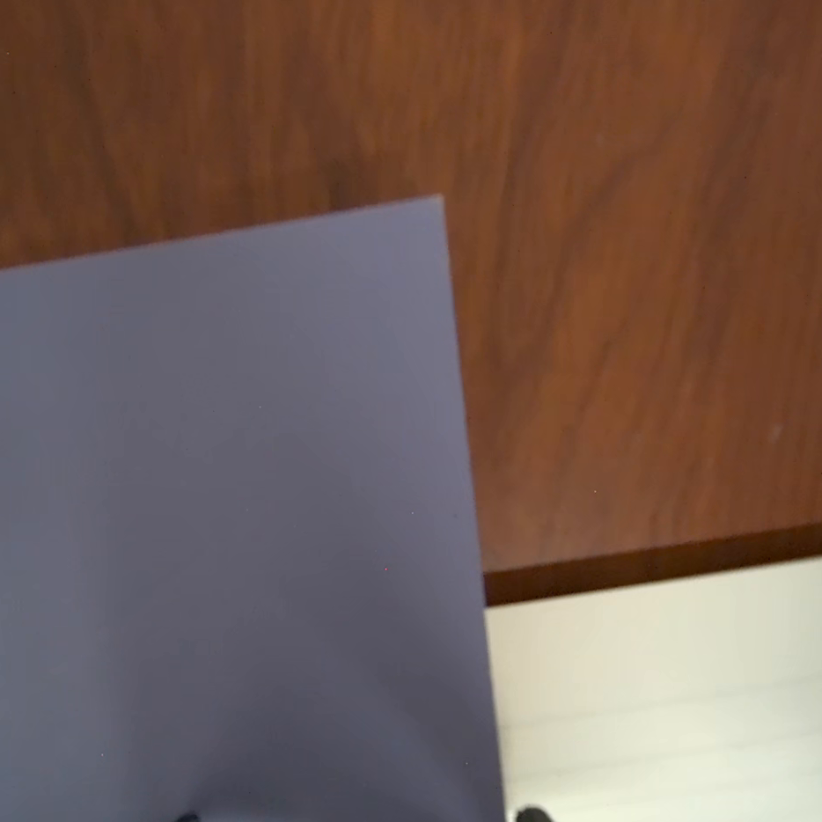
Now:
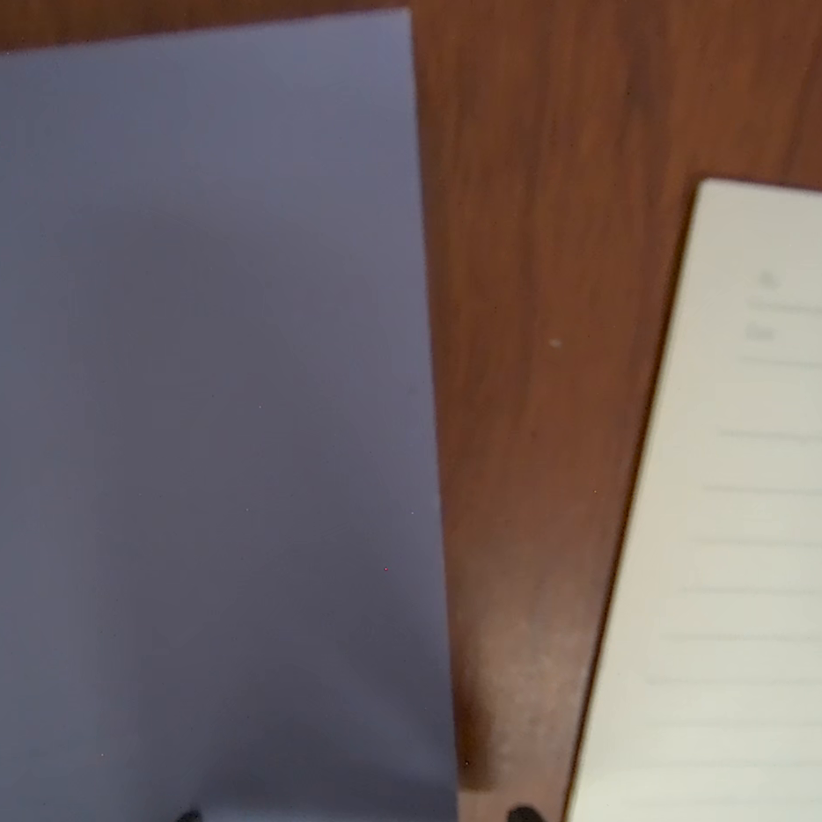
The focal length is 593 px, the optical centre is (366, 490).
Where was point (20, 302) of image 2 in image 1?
out of view
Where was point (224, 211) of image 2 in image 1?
out of view
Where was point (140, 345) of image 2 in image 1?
out of view
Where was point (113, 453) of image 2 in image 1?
out of view
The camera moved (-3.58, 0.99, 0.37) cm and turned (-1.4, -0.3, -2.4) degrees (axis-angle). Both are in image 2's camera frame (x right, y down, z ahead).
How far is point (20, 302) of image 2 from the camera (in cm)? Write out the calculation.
Same point in image 1: out of view, so can't triangulate
Depth ≈ 7.5 cm
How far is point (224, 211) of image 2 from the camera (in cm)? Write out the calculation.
Same point in image 1: out of view, so can't triangulate
Depth ≈ 7.4 cm
